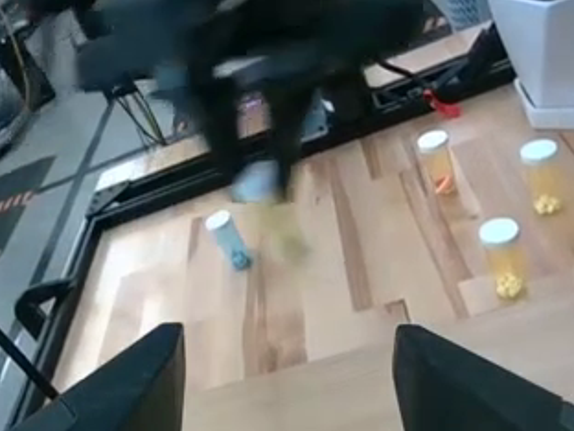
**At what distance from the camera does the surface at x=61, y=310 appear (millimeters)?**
Depth: 654mm.

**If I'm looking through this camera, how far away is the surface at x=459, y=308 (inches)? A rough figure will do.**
Approximately 19in.

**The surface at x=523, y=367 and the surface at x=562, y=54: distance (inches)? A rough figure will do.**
About 12in apart.

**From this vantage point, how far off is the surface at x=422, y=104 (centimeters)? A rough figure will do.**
71cm from the camera.

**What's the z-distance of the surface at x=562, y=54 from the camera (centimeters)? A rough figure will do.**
Around 55cm.

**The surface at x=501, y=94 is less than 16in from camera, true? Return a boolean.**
False

